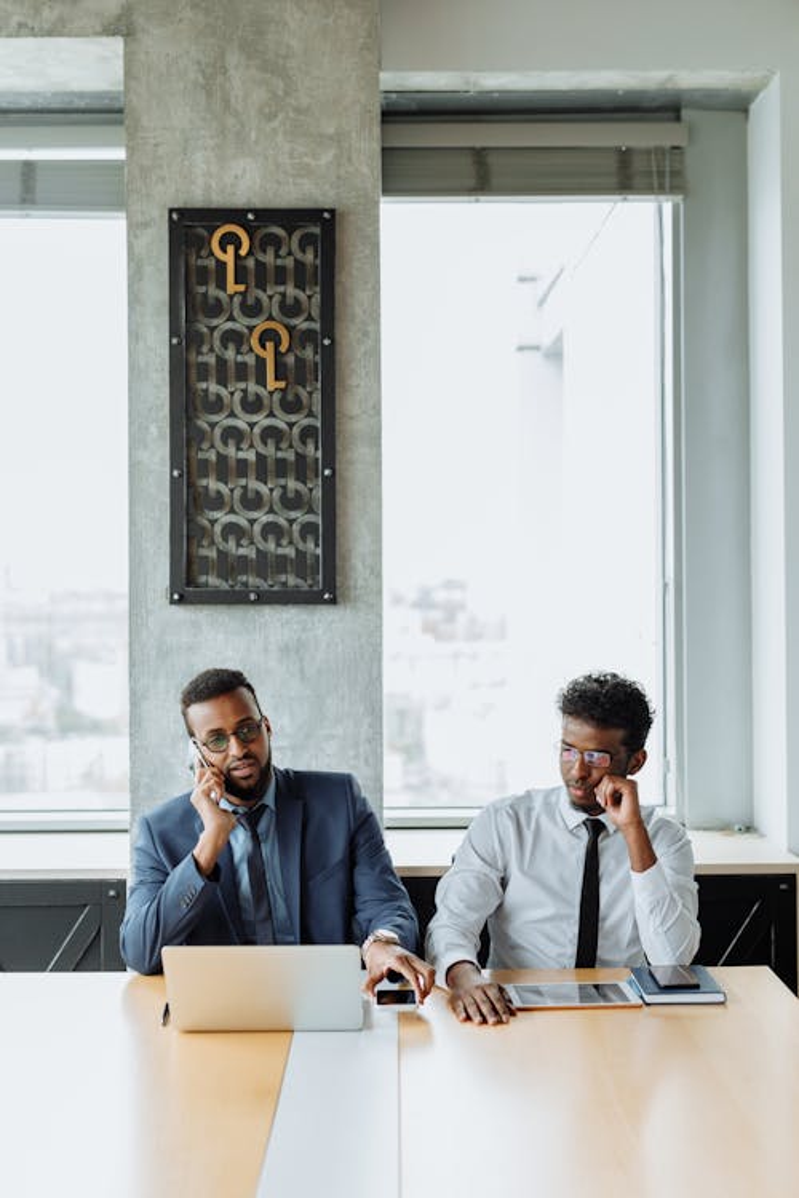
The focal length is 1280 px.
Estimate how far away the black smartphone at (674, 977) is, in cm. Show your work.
Opposite edges: (649, 975), (697, 976)
Physical size across the line of sight: about 9.6 cm
Size in the image = sqrt((697 - 649)^2 + (976 - 975)^2) = 48 px
Distance from the camera = focal length * physical size / size in the image = 1280 * 9.6 / 48 = 256.0 cm
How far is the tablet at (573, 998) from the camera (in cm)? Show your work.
Opposite edges: (508, 998), (636, 993)
Physical size across the line of sight: about 25.2 cm
Size in the image = sqrt((636 - 508)^2 + (998 - 993)^2) = 128 px
Distance from the camera = focal length * physical size / size in the image = 1280 * 25.2 / 128 = 252.0 cm
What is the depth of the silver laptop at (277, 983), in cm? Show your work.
Opposite edges: (164, 988), (364, 988)
Physical size across the line of sight: about 35.5 cm
Size in the image = 364 - 164 = 200 px
Distance from the camera = focal length * physical size / size in the image = 1280 * 35.5 / 200 = 227.2 cm
